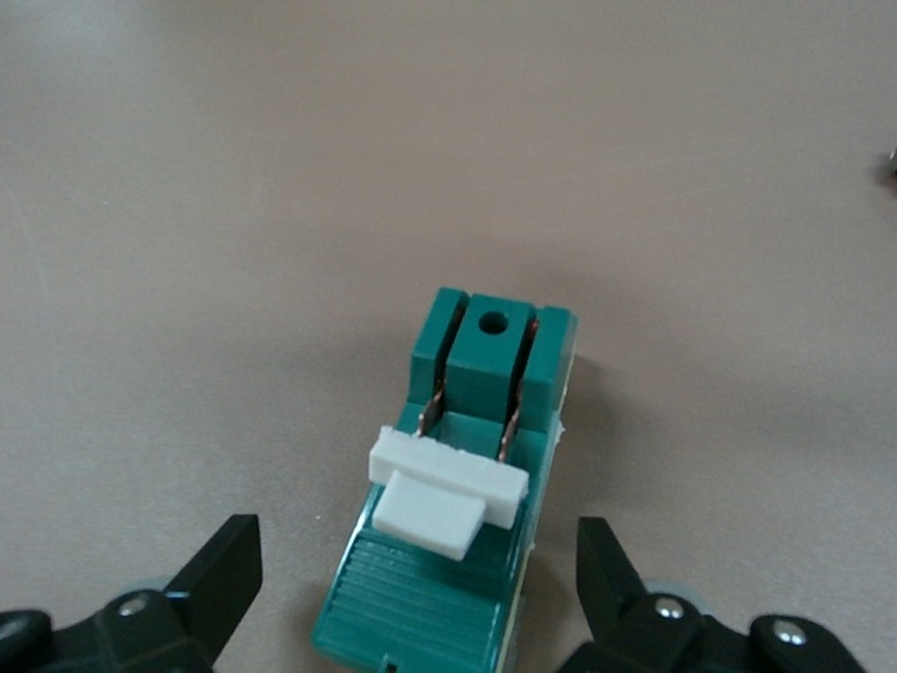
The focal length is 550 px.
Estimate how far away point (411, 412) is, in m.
0.16
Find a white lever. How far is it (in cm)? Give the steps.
Pixel: (446, 492)
Edges: (370, 474), (514, 522)
Apparent span = sqrt((514 - 370)^2 + (522 - 474)^2) = 152 px
Physical span ≈ 3.7 cm
Depth = focal length * physical span / apparent span = 550 * 3.7 / 152 = 13.4 cm
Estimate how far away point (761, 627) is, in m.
0.10
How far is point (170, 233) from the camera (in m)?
0.28
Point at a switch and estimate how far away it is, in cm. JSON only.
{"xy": [485, 356], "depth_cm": 15.2}
